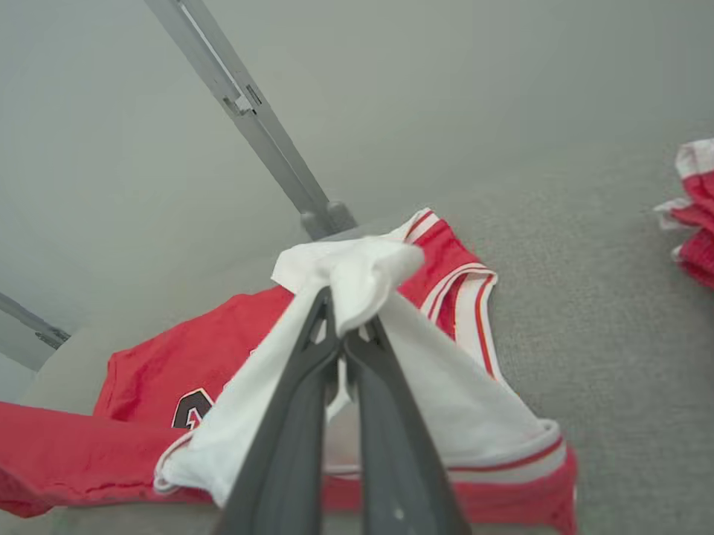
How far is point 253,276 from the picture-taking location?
44.4 cm

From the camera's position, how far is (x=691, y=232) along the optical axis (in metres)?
0.235

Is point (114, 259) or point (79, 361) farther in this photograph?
point (114, 259)

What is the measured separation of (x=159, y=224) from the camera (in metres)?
0.812

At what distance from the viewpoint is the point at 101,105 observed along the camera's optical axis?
0.628 metres

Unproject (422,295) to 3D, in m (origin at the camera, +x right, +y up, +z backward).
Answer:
(0.049, -0.021, -0.281)

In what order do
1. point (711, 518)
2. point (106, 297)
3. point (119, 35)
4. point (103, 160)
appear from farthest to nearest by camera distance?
1. point (106, 297)
2. point (103, 160)
3. point (119, 35)
4. point (711, 518)

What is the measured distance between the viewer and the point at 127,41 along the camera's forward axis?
1.829 feet

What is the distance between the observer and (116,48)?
0.565 meters

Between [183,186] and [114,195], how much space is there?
17.2 centimetres

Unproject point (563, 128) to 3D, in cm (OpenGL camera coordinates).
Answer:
(34.1, 23.1, -62.8)

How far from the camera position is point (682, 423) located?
17.3cm

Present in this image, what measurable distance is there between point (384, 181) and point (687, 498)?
0.623 m

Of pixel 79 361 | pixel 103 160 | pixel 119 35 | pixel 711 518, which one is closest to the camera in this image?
pixel 711 518

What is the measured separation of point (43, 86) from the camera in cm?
60.4

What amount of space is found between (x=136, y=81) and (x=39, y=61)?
6.93 inches

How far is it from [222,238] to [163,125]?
272 mm

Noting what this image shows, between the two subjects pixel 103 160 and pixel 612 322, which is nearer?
pixel 612 322

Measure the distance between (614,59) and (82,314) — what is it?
1410mm

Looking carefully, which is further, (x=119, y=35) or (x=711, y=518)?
(x=119, y=35)

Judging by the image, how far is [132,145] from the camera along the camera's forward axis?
2.236 ft

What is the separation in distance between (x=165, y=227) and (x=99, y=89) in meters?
0.310

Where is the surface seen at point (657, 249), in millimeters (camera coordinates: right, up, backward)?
(186, 11, -237)
